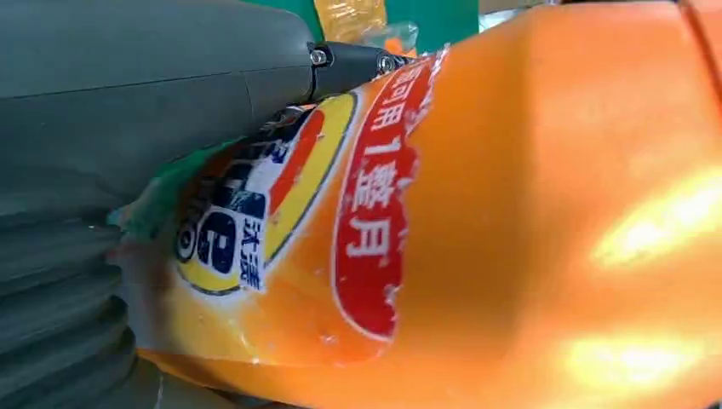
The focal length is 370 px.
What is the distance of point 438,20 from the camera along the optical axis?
599mm
